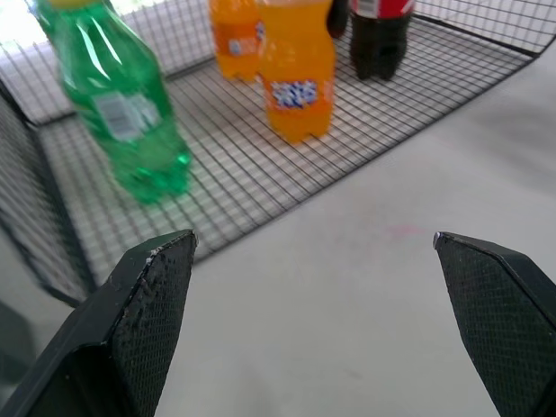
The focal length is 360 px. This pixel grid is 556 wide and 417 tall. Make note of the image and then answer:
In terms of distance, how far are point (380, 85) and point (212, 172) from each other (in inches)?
7.99

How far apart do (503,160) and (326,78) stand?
0.156 metres

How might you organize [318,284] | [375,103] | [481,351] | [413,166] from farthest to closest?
[375,103] → [413,166] → [318,284] → [481,351]

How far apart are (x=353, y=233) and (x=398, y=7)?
236 millimetres

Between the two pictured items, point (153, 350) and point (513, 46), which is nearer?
point (153, 350)

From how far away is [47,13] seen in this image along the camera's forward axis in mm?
216

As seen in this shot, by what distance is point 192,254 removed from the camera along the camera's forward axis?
0.104 metres

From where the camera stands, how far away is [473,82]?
35.5 cm

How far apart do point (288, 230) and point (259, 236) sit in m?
0.021

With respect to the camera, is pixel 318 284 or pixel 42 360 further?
pixel 318 284

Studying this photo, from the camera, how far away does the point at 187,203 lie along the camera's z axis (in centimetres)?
27.9

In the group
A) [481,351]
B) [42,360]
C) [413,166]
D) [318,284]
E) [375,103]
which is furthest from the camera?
[375,103]

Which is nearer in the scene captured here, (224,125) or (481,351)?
(481,351)

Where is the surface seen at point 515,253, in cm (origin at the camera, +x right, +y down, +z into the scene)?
(5.1, 1.0, 7.6)

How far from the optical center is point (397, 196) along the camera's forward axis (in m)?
0.264

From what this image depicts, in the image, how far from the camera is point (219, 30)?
34.4 cm

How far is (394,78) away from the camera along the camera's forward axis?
0.378 meters

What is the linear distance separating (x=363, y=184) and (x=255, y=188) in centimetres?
8.4

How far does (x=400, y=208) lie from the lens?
256 mm

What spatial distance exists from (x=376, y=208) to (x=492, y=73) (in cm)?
23.0

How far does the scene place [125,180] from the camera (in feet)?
0.938

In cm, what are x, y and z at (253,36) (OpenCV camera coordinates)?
(-2.4, -16.6, 34.3)

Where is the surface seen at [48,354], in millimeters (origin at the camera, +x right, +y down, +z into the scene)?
(-36, 23, 55)
